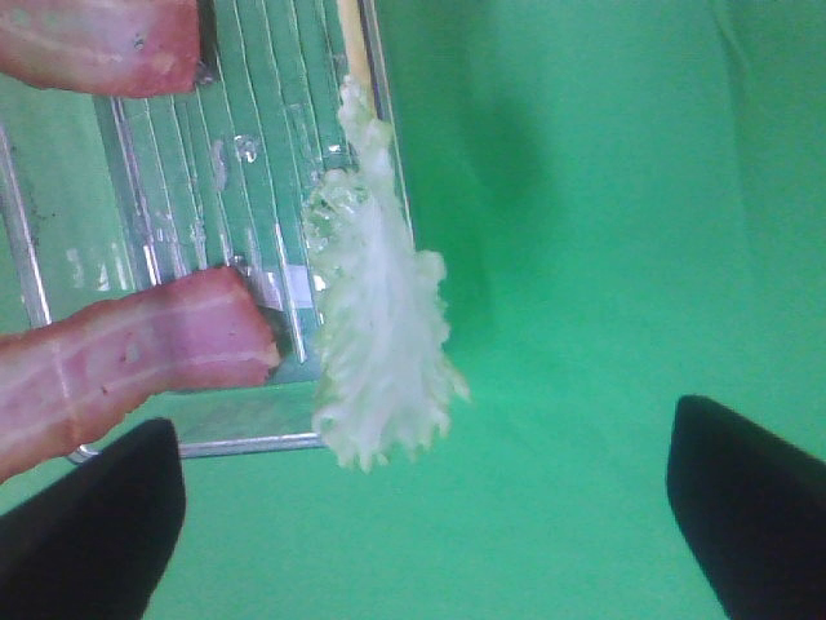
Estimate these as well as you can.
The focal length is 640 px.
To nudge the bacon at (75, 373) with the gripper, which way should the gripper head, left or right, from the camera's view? Left.
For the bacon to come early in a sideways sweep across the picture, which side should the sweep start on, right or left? Left.
